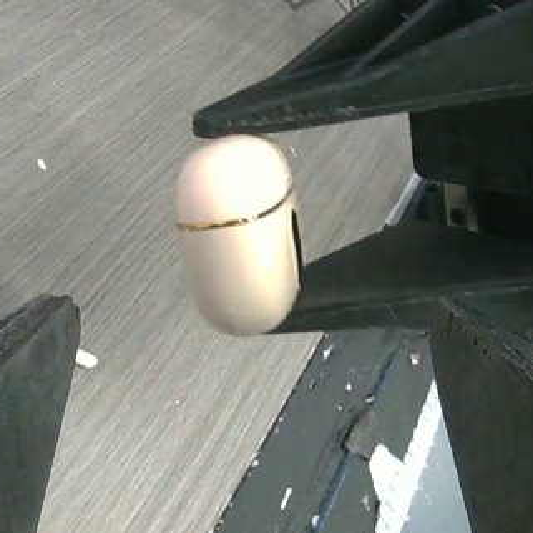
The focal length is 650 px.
**Question:** Could you estimate how far the white earbud seen at (238,229) is from the fingertips of the gripper? Answer in a sentence.
**Answer:** The white earbud seen at (238,229) is 0.025 m away.

